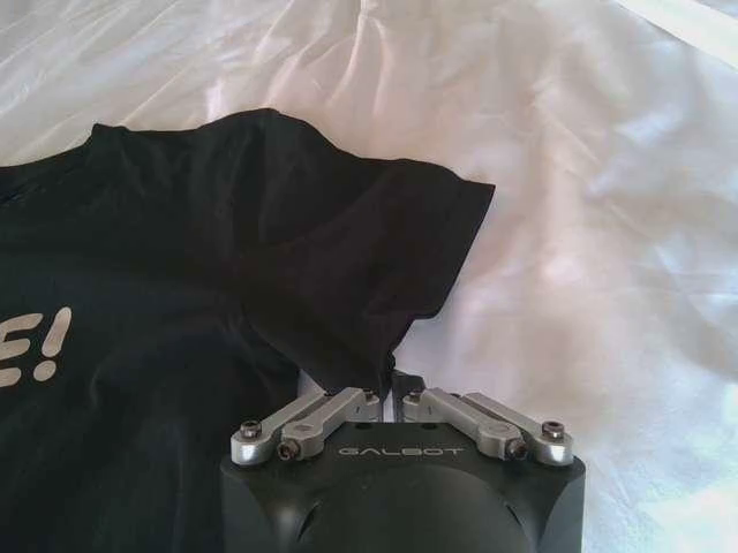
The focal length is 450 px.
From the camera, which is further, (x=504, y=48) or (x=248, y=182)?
(x=504, y=48)

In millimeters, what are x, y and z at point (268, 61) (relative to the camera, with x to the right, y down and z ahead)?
(-96, -219, 450)

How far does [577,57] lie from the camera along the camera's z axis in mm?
355

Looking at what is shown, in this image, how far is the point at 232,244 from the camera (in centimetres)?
31.5

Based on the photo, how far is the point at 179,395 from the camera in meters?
0.26

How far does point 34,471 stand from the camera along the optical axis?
0.25 metres

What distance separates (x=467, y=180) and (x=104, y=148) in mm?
326

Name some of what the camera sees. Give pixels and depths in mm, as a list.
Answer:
- T-shirt [230,288]: 290 mm

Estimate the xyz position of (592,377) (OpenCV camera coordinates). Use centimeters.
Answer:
(10.8, 4.6, 21.3)

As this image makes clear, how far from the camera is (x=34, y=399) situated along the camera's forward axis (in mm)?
276

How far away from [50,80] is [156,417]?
0.47m

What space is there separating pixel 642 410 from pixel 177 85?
0.50m

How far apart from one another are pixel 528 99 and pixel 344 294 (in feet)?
0.69

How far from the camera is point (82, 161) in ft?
1.32

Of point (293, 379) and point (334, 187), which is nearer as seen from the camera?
point (293, 379)

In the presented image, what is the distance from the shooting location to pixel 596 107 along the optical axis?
0.31 meters

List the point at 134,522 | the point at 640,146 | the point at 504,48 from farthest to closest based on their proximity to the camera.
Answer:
the point at 504,48
the point at 640,146
the point at 134,522

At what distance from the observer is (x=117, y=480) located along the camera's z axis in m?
0.23
